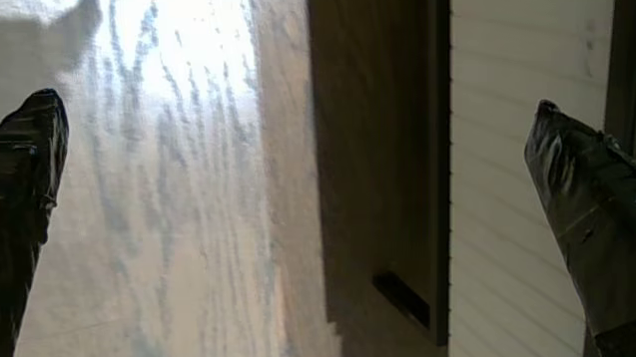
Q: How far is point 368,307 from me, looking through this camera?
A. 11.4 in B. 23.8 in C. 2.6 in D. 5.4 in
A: B
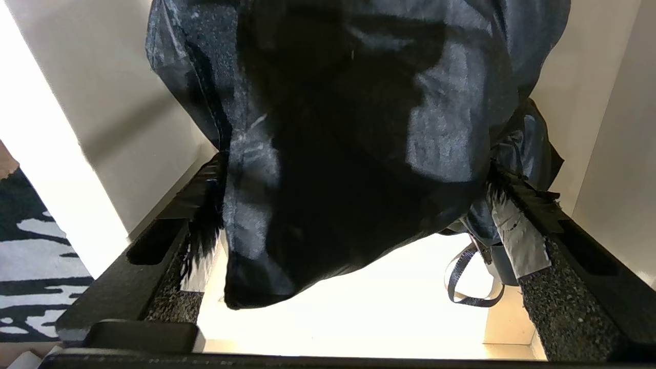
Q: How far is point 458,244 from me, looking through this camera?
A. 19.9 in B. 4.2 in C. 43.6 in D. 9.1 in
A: D
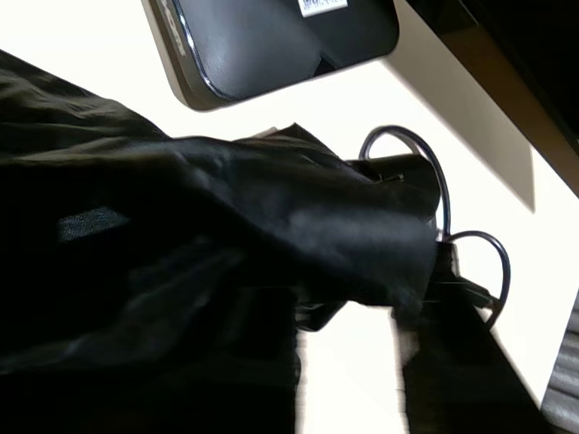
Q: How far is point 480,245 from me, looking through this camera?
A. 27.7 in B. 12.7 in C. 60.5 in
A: B
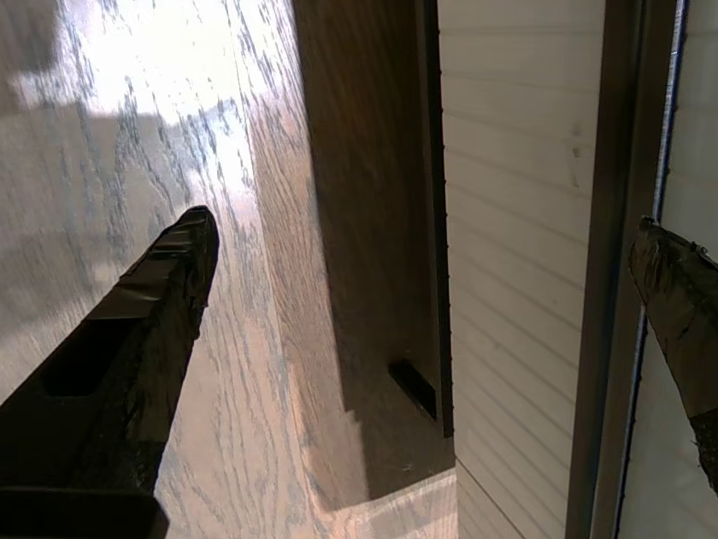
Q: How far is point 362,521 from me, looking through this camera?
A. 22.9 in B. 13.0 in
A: A
